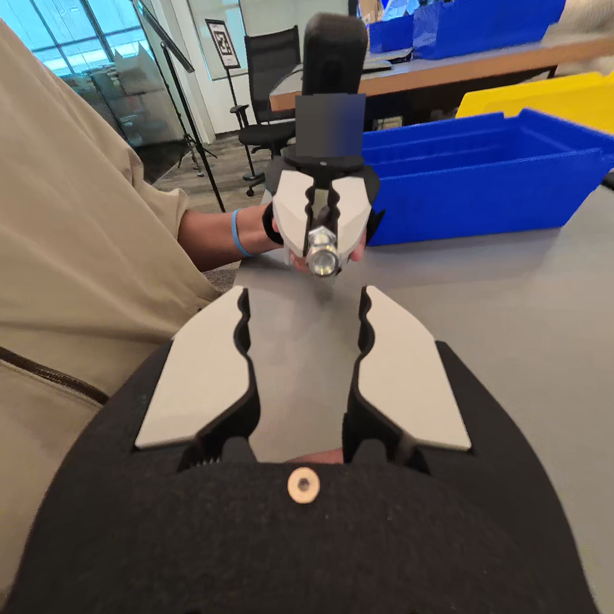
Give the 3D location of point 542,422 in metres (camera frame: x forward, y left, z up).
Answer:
(0.196, -0.179, -0.088)

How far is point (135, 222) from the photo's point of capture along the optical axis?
0.910 ft

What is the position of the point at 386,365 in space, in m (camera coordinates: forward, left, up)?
(0.080, -0.025, -0.018)

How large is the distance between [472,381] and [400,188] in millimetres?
294

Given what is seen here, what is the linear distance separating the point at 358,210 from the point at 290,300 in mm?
171

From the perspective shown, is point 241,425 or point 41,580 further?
point 241,425

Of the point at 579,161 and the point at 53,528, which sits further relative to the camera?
the point at 579,161

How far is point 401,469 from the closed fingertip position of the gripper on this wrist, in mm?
103

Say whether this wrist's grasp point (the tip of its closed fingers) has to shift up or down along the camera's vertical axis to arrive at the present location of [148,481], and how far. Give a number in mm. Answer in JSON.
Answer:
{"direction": "down", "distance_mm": 46}

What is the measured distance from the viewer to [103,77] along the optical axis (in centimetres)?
338.2

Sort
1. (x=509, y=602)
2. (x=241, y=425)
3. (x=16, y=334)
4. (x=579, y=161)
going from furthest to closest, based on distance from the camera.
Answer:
(x=579, y=161) > (x=16, y=334) > (x=241, y=425) > (x=509, y=602)

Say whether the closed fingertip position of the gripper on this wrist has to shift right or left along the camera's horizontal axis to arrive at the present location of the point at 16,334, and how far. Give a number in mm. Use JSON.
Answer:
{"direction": "left", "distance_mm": 194}

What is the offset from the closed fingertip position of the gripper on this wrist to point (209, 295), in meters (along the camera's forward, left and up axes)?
(0.212, 0.134, 0.007)

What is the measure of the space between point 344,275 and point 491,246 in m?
0.204

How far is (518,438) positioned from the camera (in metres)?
0.061

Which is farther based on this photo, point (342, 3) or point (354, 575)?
point (342, 3)

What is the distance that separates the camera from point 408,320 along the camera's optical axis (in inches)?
3.93

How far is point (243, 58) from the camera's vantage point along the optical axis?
382.7 centimetres

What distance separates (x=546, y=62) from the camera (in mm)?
554

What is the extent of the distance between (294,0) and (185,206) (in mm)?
5092

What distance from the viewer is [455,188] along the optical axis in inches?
12.24

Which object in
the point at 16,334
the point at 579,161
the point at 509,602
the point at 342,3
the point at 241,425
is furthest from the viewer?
the point at 342,3

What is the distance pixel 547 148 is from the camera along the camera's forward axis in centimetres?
37.3

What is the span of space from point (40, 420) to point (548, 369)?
1.269ft

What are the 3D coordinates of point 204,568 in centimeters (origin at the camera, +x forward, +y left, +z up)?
(4.0, 1.6, -4.0)

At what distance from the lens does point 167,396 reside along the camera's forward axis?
2.78 inches

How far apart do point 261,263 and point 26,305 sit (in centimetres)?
25.9
